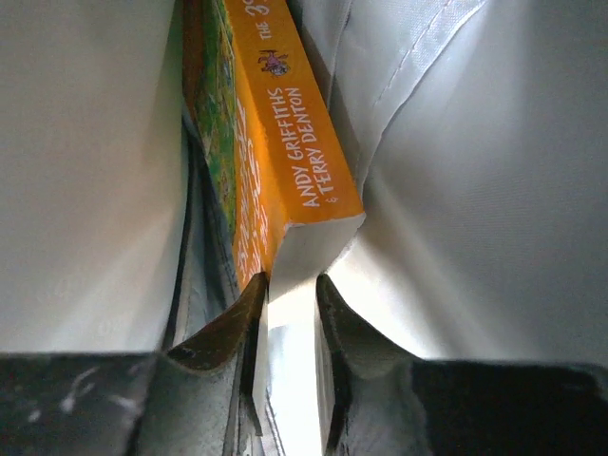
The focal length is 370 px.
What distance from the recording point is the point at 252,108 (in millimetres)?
135

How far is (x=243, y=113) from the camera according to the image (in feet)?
0.472

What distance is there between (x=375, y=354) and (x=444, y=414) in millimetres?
37

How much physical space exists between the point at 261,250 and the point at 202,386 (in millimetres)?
91

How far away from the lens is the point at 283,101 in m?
0.136

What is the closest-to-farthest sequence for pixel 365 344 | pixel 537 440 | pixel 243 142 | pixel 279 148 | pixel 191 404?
1. pixel 537 440
2. pixel 191 404
3. pixel 365 344
4. pixel 279 148
5. pixel 243 142

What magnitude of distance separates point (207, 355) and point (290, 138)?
7.9 centimetres

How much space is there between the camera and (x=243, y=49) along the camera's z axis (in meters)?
0.144

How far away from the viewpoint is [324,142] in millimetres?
130

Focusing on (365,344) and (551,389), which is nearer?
(551,389)

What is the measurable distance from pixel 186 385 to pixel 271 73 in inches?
4.85

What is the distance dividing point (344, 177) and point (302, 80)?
46 millimetres

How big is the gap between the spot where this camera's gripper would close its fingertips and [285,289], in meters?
0.006

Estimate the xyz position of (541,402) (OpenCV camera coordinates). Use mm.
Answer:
(20, 15, 32)

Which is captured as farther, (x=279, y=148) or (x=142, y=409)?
(x=279, y=148)

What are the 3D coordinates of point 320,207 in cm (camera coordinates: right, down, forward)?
(0.5, -0.7, 11.8)

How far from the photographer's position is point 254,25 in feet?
0.493

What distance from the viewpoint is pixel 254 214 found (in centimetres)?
15.1

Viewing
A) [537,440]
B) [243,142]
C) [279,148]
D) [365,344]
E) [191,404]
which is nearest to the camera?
[537,440]

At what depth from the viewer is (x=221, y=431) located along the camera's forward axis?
7.1 cm

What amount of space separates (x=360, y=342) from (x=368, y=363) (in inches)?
0.56

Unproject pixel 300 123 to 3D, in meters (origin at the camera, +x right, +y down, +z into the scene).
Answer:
(-0.001, -0.038, 0.132)

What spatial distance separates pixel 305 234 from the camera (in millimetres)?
121

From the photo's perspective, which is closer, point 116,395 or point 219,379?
point 116,395

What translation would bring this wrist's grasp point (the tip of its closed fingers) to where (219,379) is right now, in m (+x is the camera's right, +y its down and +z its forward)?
(-0.012, 0.007, -0.080)

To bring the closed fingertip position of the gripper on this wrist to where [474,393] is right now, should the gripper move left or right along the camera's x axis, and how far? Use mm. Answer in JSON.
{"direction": "right", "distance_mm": 20}
